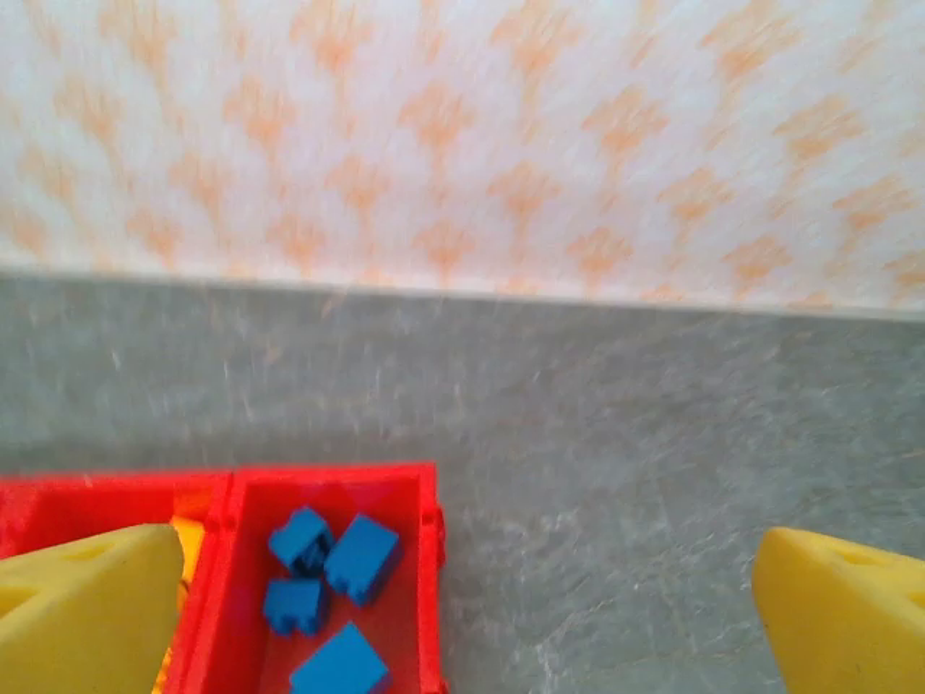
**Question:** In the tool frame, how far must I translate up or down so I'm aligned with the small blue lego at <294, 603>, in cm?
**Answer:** Move 21.0 cm down.

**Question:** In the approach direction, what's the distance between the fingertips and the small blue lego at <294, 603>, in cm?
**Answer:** About 16.1 cm, forward only.

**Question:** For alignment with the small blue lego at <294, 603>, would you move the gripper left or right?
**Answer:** left

